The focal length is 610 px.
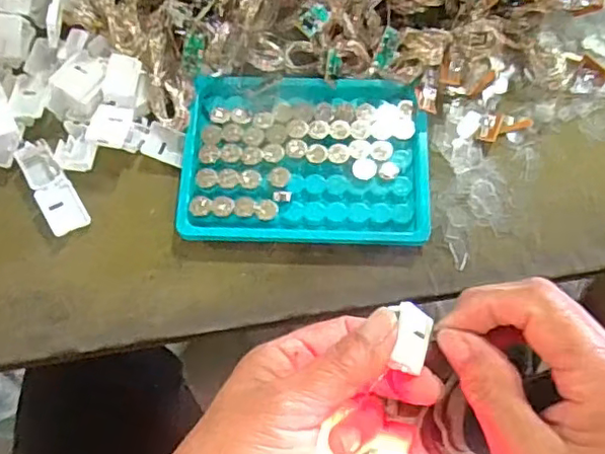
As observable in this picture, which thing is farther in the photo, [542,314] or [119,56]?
[119,56]

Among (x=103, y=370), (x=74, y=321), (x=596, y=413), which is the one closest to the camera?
(x=596, y=413)

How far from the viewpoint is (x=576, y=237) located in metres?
0.321

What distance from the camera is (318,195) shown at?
321 millimetres

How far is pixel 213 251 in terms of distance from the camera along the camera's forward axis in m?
0.321

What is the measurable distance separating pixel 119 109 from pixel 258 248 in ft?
0.348

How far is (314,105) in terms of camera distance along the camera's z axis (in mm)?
333

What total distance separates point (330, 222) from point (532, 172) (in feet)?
0.379

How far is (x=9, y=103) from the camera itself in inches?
13.06

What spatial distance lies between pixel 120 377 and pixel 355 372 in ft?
1.157

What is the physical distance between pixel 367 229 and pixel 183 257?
0.319 feet

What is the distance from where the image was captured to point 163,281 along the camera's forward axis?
0.315 meters

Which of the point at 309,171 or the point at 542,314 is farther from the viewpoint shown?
the point at 309,171

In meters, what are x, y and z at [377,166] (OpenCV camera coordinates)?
(0.040, -0.032, 0.322)

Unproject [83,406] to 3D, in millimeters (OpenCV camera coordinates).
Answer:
(-187, 154, 522)

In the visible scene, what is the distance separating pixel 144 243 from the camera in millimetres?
321

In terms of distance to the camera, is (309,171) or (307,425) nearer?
(307,425)

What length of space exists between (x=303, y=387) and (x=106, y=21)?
0.737 ft

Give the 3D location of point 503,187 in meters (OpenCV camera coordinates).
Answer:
(0.109, -0.021, 0.330)

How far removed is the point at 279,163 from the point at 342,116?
4.4 cm

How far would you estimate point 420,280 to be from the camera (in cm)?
31.4

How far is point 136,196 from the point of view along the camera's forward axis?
13.03 inches

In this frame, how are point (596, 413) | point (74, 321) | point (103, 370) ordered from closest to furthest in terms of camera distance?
point (596, 413) → point (74, 321) → point (103, 370)
